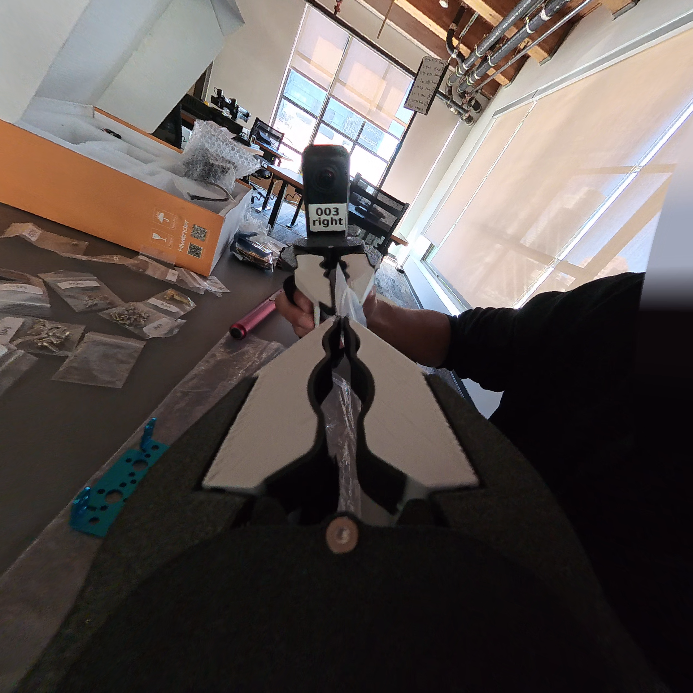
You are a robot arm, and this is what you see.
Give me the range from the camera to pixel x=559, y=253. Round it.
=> Roughly 228 cm
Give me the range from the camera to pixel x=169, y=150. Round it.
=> Roughly 56 cm
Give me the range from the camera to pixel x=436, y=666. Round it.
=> Roughly 4 cm
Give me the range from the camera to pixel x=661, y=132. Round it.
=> Roughly 188 cm
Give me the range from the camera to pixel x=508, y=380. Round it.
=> Roughly 41 cm
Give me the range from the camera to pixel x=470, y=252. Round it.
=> Roughly 352 cm
